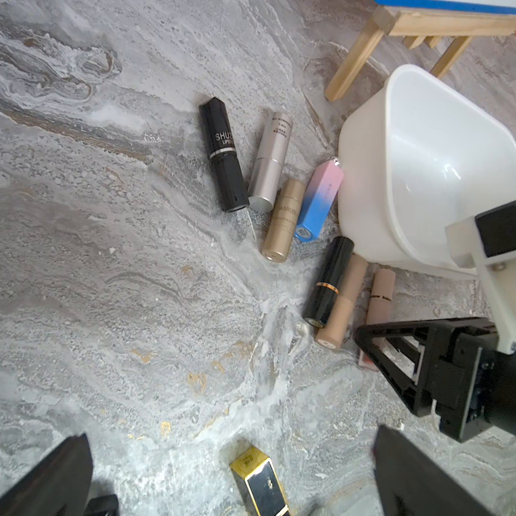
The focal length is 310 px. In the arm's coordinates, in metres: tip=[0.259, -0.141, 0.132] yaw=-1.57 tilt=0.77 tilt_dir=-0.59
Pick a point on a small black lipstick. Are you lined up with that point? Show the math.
Small black lipstick: pixel (219, 136)
Going straight down, the gripper lands at: (144, 379)
Error right in the picture ≈ 0.042 m
Error up in the picture ≈ 0.156 m
Picture right, in the arm's axes = (cos(yaw), sin(yaw)) = (cos(-1.57), sin(-1.57)) = (0.001, -1.000)
Picture up, in the arm's axes = (-sin(yaw), cos(yaw)) = (1.000, 0.001)
Move = error right × picture right + error up × picture up = 0.042 × (0.001, -1.000) + 0.156 × (1.000, 0.001) = (0.156, -0.042) m
Goal = tip + move = (0.259, -0.141) + (0.156, -0.042) = (0.415, -0.183) m
Length of the move = √(0.156² + (-0.042)²) = 0.162 m
Lined up (within 0.02 m)? 0.162 ≥ 0.02, so no
